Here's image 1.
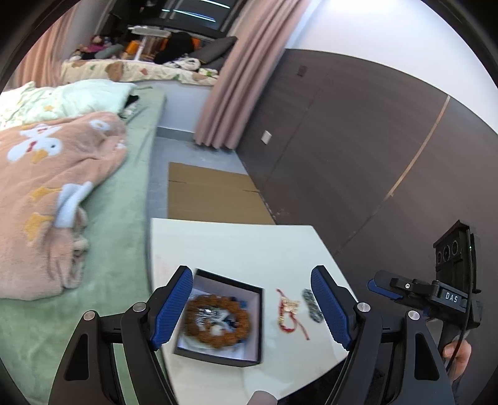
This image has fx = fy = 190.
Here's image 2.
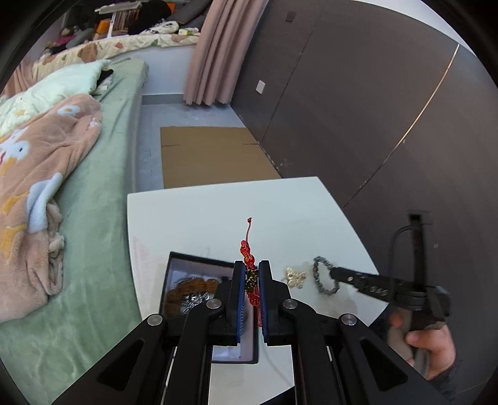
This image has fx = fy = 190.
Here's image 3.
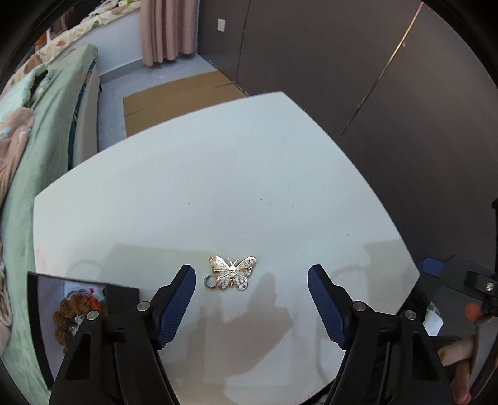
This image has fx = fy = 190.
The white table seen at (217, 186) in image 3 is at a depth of 19.2 cm.
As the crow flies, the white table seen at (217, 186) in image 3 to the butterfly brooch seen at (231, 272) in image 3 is 8.7 cm.
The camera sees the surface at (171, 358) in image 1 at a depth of 18.4 cm.
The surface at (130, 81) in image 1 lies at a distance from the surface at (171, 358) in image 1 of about 173.5 cm.
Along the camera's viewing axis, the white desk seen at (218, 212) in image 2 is 32.0 cm out.
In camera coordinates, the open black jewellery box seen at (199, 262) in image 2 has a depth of 21.0 cm.
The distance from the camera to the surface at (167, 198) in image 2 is 30.3 cm.
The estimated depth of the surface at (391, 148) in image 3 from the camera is 42.8 cm.
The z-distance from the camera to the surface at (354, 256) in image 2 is 35.5 cm.
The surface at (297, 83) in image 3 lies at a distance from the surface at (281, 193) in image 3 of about 66.4 cm.
